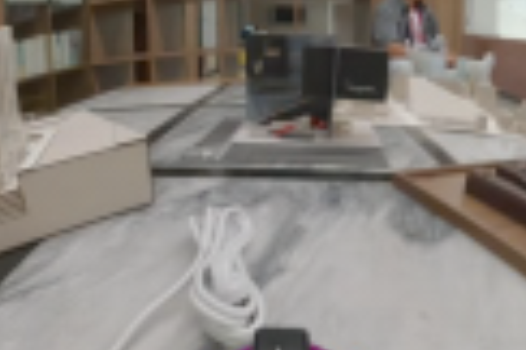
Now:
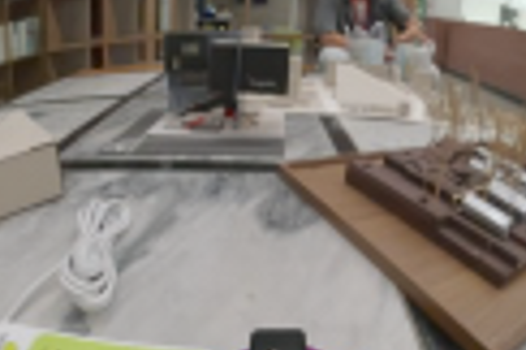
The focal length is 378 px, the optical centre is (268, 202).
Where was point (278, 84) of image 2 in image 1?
[377, 89]
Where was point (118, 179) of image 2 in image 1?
[215, 187]
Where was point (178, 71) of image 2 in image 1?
[259, 76]
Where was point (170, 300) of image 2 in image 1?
[332, 325]
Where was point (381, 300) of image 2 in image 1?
out of view
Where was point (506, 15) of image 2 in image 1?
out of view
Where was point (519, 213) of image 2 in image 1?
out of view
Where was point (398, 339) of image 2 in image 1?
out of view
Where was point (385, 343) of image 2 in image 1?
out of view
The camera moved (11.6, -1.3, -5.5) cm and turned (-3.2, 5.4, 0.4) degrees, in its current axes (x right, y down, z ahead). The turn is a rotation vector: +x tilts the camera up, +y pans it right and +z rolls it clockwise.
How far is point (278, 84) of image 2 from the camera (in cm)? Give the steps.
In image 1: (377, 89)
Lens distortion: too large to triangulate
Estimated depth ≈ 70.0 cm
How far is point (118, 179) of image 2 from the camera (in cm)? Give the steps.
In image 1: (215, 187)
Lens distortion: too large to triangulate
Estimated depth ≈ 57.4 cm
